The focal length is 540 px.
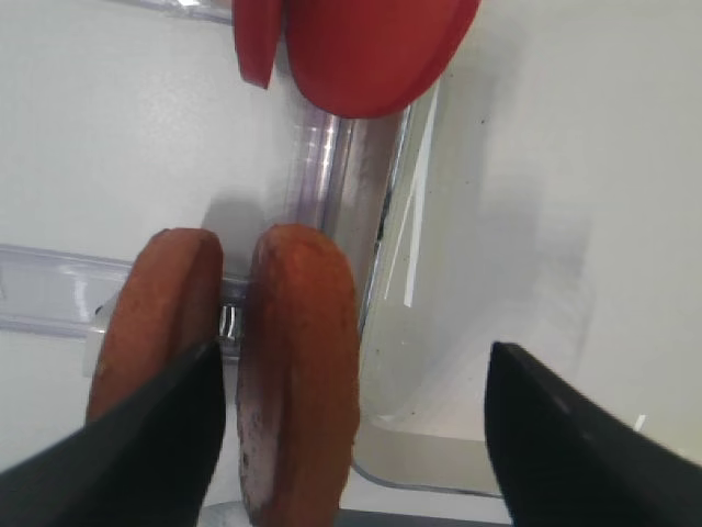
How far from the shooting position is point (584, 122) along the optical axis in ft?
0.704

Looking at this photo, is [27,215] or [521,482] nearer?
[521,482]

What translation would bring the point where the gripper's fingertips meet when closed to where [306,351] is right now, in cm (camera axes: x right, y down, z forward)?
(-1.2, -0.1, 0.6)

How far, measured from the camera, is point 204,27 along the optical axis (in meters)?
0.193

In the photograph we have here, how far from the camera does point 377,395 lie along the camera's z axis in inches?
9.35

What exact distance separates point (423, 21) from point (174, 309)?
9.3 centimetres

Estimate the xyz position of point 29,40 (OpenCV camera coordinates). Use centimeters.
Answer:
(-11.2, -6.9, 18.8)

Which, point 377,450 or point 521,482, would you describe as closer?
point 521,482

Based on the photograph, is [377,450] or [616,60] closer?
[616,60]

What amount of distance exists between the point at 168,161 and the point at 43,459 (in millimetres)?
144

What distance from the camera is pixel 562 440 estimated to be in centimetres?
8.2

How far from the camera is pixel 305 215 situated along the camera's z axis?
0.701 feet

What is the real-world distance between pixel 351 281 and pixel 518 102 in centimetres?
11.5

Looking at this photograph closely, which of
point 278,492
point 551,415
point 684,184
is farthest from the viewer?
point 684,184

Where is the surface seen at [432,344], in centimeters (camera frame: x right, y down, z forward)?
(3.5, 4.6, 23.3)

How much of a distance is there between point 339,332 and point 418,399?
4.86 inches

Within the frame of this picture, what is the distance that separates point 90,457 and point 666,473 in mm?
76

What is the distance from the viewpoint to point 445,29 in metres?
0.132

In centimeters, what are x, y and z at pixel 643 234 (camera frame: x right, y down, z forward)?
(12.2, -0.2, 22.8)

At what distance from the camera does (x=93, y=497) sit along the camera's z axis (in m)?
0.064

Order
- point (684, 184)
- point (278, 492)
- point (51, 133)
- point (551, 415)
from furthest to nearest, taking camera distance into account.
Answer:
1. point (684, 184)
2. point (51, 133)
3. point (278, 492)
4. point (551, 415)

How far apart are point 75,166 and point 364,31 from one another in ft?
0.405

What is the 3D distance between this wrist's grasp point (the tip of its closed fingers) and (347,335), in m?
0.011

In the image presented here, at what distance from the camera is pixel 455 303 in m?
0.229

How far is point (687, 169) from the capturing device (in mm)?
222

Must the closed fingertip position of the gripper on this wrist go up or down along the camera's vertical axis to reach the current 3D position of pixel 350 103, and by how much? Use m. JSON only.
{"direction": "up", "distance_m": 0.067}

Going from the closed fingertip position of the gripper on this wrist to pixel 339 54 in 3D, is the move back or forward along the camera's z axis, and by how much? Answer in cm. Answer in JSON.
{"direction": "forward", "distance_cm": 2.4}
